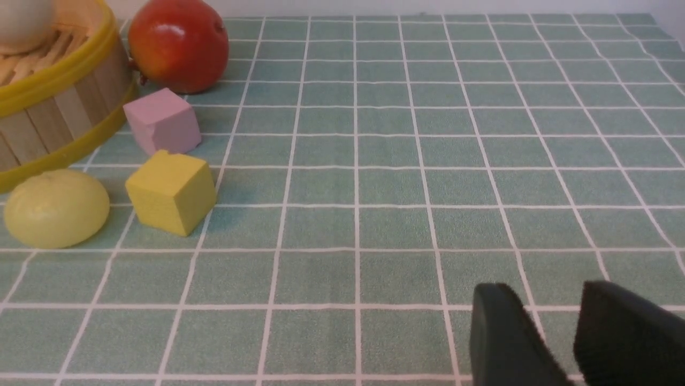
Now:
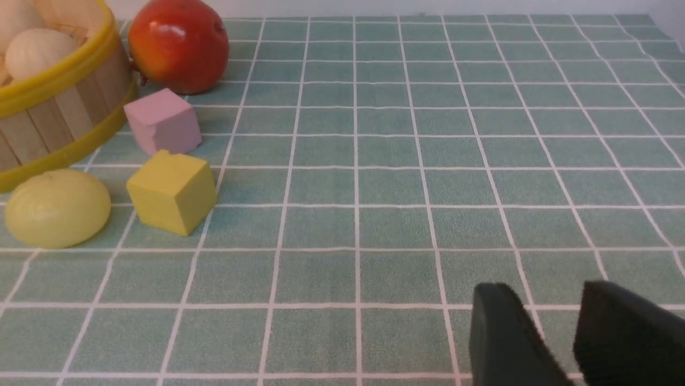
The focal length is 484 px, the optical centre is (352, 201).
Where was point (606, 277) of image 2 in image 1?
[607, 278]
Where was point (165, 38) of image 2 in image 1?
[165, 38]
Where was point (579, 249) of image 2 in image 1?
[580, 249]
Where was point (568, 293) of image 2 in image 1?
[569, 294]
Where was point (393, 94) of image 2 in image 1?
[394, 94]
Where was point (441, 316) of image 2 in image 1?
[441, 317]
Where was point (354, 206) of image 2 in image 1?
[354, 206]
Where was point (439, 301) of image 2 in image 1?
[439, 302]
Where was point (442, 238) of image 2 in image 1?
[443, 238]
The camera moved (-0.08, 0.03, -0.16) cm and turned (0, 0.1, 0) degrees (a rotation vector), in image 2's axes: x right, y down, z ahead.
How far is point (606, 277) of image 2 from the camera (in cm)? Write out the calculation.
Same point in image 1: (607, 278)
Lens distortion: small
Without the rotation = (607, 278) rotated by (0, -0.1, 0) degrees = (606, 278)
Disparity in y = 278 - 277 = 1 px, too small to triangulate
Estimated depth ≈ 28.4 cm
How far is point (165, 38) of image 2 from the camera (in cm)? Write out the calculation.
Same point in image 1: (165, 38)
Lens distortion: small
Without the rotation = (165, 38) rotated by (0, -0.1, 0) degrees = (164, 38)
Disparity in x = 164 - 165 = -1 px, too small to triangulate
Estimated depth ≈ 37.4 cm
